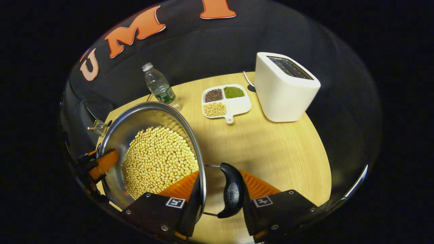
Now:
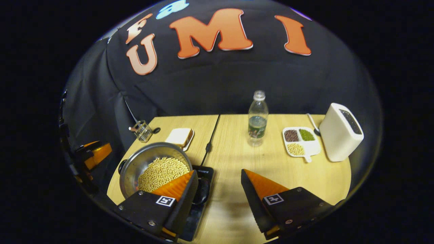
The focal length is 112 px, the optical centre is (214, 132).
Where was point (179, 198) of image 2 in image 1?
on the gripper
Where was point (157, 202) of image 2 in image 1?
on the gripper
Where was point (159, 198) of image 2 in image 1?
on the gripper
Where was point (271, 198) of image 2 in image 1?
on the gripper
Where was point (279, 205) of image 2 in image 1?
on the gripper
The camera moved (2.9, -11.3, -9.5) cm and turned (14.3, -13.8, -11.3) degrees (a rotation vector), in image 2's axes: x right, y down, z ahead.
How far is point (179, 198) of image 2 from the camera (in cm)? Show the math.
Match in image 1: it moves with the camera, so can't triangulate
Depth by eye ≈ 8.0 cm
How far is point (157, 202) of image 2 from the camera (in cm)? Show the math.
Match in image 1: it moves with the camera, so can't triangulate
Depth by eye ≈ 6.2 cm
